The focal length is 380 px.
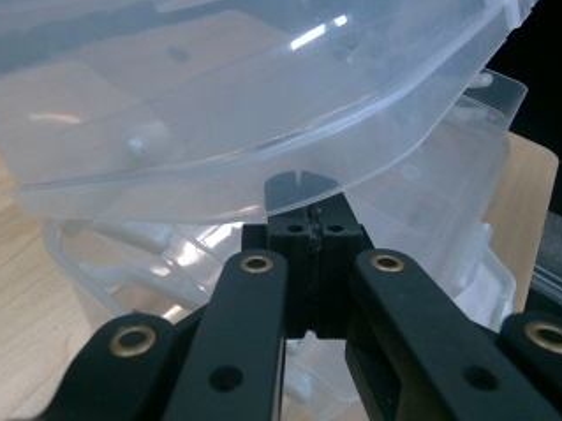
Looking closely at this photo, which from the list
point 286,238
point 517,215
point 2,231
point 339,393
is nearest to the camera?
point 286,238

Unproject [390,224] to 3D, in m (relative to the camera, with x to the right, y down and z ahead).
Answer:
(0.101, 0.013, 0.359)

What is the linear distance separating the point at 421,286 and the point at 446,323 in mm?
10

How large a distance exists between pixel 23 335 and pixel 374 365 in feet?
0.842

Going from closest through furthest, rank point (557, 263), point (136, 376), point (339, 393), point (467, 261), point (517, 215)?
point (136, 376)
point (467, 261)
point (339, 393)
point (517, 215)
point (557, 263)

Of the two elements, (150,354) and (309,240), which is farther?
(309,240)

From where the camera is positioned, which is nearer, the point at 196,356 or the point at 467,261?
the point at 196,356

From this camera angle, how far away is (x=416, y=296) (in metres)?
0.067

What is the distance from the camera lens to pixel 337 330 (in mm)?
86

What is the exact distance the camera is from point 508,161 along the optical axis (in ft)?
1.617

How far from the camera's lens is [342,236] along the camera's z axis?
0.085 m

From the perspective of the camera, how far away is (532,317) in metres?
0.062

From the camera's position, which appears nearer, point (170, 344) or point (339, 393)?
point (170, 344)

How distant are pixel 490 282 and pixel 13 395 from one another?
305mm

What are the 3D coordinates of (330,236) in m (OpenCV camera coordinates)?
(0.011, 0.006, 0.085)

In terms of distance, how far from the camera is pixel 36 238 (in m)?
0.294

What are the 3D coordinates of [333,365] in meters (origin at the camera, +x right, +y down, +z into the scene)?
(0.036, 0.107, 0.265)

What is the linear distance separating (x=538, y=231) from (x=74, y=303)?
0.443m

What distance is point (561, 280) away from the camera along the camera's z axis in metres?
1.220

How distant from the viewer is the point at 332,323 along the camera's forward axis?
8.7 centimetres

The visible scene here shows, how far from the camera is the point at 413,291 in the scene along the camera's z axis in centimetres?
6.9

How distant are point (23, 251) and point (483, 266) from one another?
33.4 centimetres
